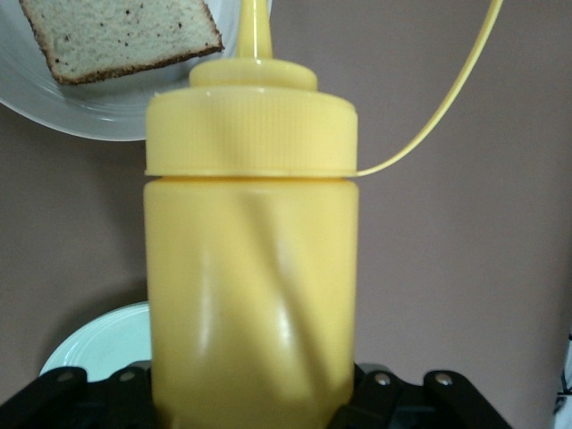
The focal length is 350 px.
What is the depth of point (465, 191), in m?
0.345
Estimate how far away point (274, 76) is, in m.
0.088
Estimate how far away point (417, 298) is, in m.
0.376
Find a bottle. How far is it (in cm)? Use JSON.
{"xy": [251, 206], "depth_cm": 7.9}
